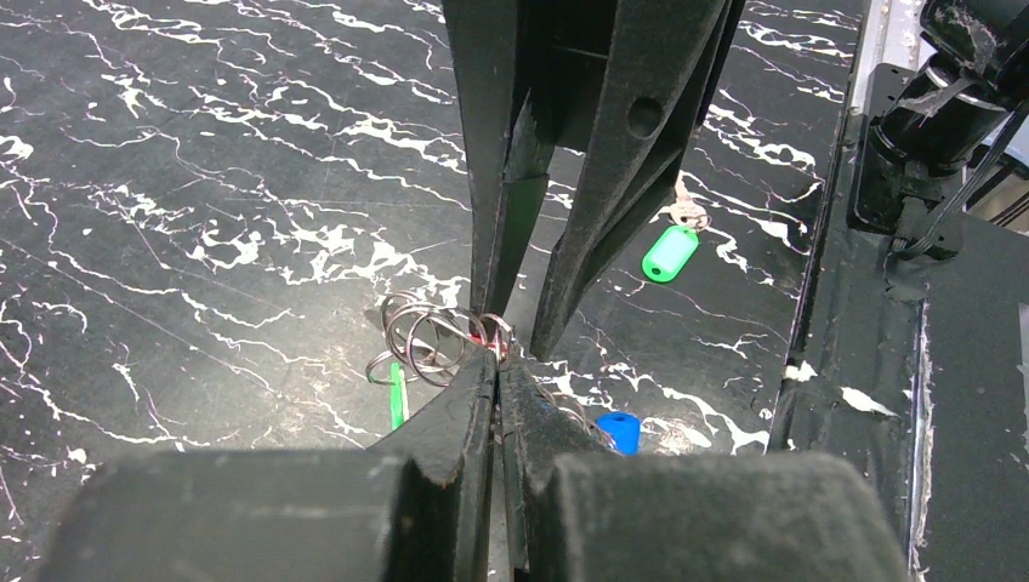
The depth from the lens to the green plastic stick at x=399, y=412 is 27.0 cm.
